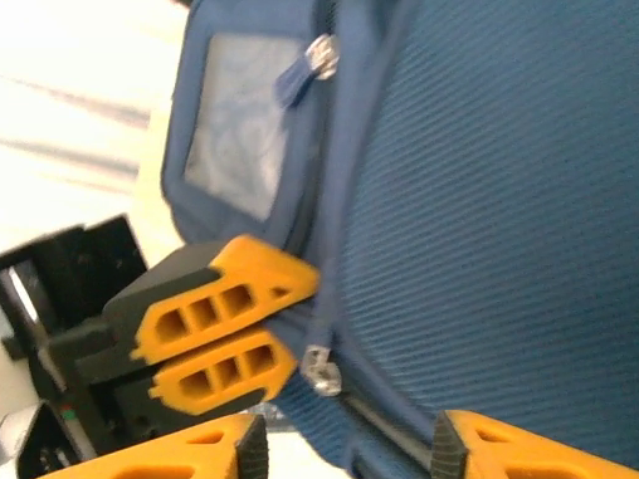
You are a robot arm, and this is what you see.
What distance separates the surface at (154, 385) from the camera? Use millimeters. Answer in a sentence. The surface at (154, 385) lies at roughly 159 mm from the camera.
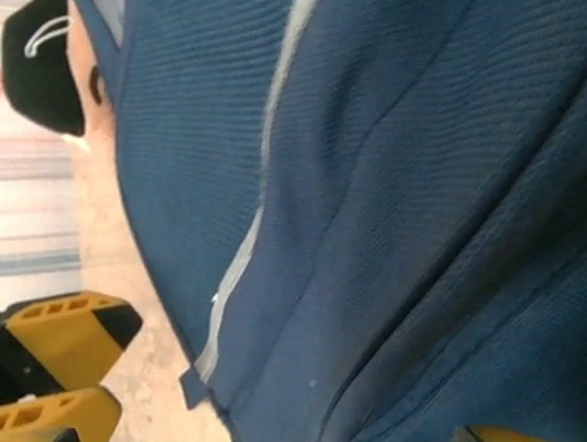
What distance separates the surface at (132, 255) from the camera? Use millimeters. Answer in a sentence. The surface at (132, 255) lies at roughly 524 mm from the camera.
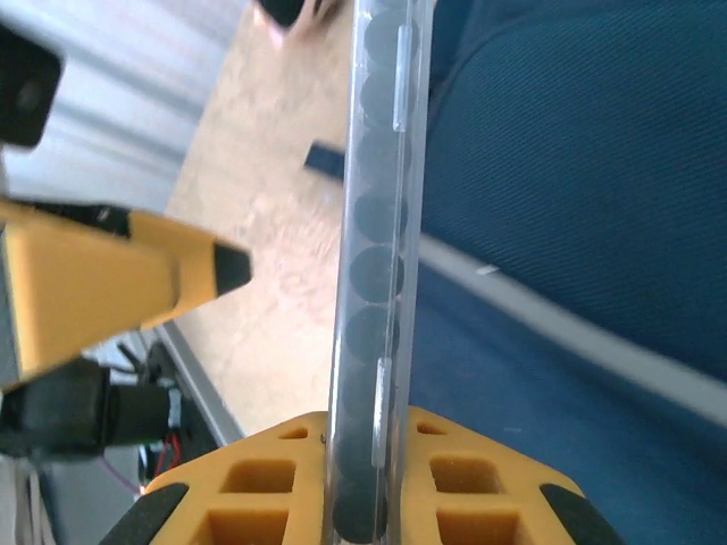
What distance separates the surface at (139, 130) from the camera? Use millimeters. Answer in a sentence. The surface at (139, 130) lies at roughly 612 mm from the camera.
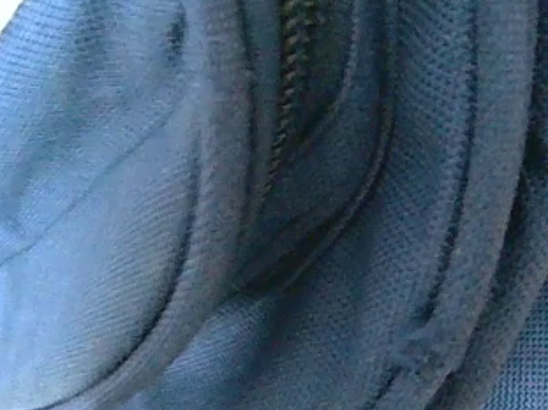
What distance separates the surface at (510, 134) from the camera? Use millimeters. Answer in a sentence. The surface at (510, 134) lies at roughly 81 mm from the camera.
